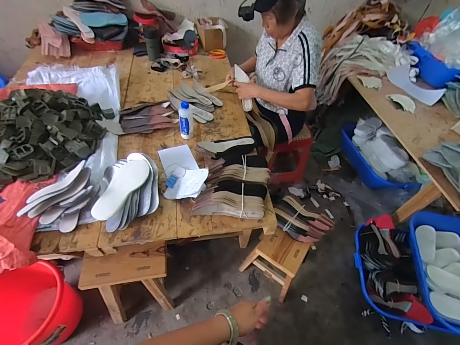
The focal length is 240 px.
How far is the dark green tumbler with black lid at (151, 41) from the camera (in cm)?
140.8
